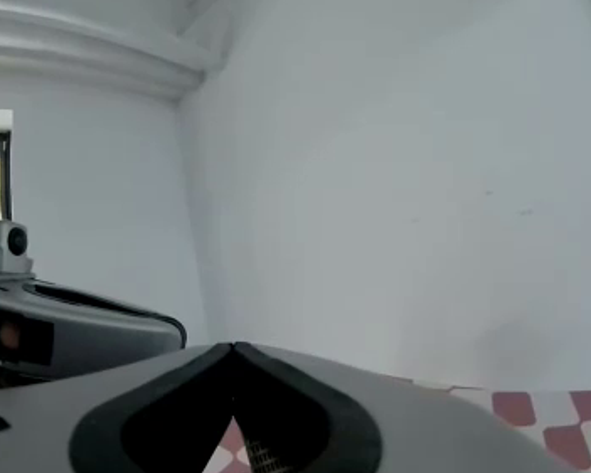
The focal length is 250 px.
Is the surface at (436, 24) or the surface at (182, 137) the nearer one? Reply in plain English.
Between the surface at (436, 24) and the surface at (182, 137), the one closer to the camera is the surface at (436, 24).
What margin of depth does the surface at (194, 74) have over the surface at (2, 233) (cm)? Reply in plain English.
Taking the surface at (2, 233) as the reference, the surface at (194, 74) is farther away by 121.9 centimetres.
Calculate the distance from the surface at (194, 74) to the surface at (194, 34). Answer in cm. Reply in plain English.
The estimated distance from the surface at (194, 34) to the surface at (194, 74) is 36.8 centimetres.
What distance is the surface at (194, 34) from the camera at (cm)? Reply in plain English.
From the look of it, the surface at (194, 34) is 132.3 centimetres from the camera.
